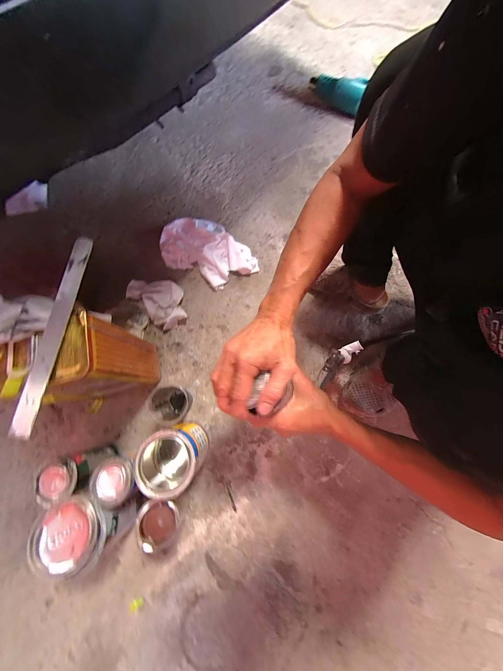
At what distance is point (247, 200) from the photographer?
26.93 inches

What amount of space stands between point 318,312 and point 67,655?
85.0cm

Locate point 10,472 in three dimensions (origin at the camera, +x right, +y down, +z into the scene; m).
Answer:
(-0.516, 0.293, 0.458)

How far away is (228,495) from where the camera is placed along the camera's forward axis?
18.61 inches

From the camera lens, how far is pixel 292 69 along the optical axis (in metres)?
0.857

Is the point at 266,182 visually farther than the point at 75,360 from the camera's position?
Yes

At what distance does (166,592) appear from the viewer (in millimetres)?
421

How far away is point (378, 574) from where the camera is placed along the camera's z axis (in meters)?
0.425

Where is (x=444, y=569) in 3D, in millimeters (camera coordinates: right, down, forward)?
(380, 461, 421)

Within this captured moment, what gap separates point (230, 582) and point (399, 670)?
0.328m

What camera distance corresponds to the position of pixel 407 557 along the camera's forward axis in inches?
16.85

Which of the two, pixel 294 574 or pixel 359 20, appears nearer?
pixel 294 574

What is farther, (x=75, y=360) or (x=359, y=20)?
(x=359, y=20)

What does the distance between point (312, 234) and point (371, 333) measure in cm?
41.7

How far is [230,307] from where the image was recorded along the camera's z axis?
0.596 meters

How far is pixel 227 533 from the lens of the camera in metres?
0.458

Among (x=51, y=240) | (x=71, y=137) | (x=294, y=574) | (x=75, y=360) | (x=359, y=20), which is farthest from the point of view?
(x=359, y=20)

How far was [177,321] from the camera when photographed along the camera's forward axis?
0.556 m

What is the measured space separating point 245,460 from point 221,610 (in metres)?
0.260

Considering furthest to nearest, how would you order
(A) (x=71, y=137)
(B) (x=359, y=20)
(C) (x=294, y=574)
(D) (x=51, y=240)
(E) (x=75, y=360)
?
(B) (x=359, y=20)
(D) (x=51, y=240)
(C) (x=294, y=574)
(A) (x=71, y=137)
(E) (x=75, y=360)

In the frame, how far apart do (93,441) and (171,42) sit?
0.747 metres

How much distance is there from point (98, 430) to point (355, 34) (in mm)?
1790

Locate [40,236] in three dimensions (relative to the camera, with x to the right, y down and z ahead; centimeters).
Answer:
(-59.3, -27.6, 60.0)
